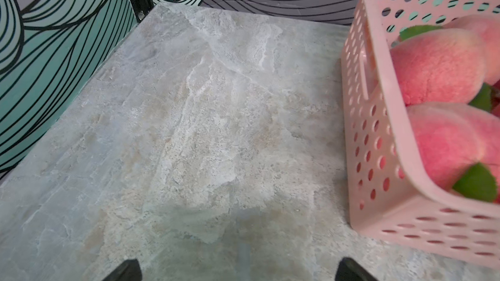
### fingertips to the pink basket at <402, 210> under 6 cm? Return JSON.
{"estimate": false}

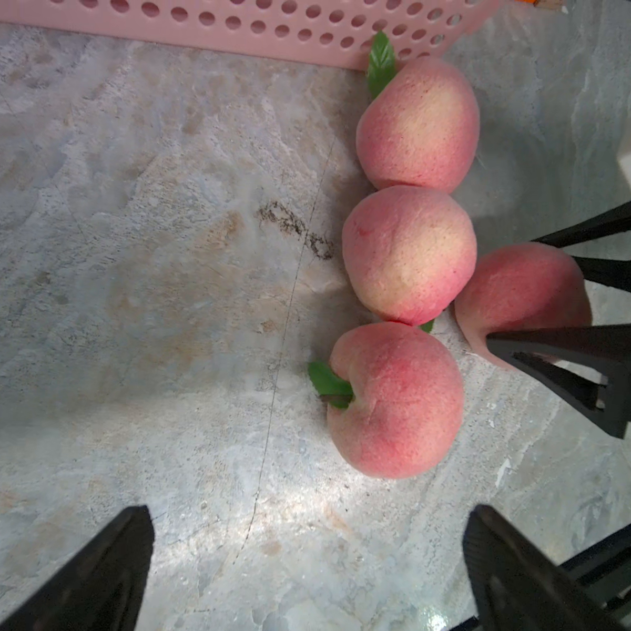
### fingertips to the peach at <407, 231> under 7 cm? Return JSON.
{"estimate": false}

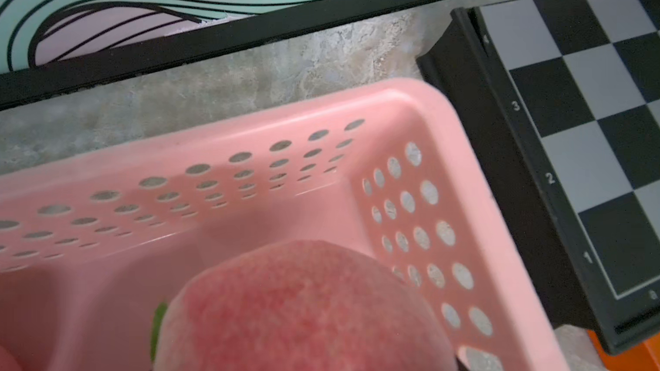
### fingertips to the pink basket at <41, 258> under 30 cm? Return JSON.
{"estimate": true}

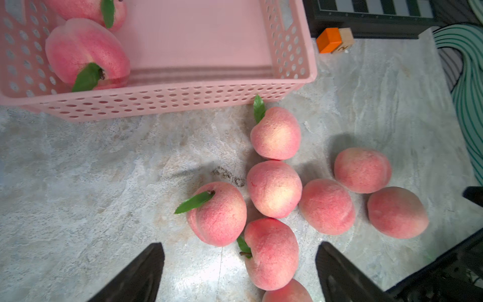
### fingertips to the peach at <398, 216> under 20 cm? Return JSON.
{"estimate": false}

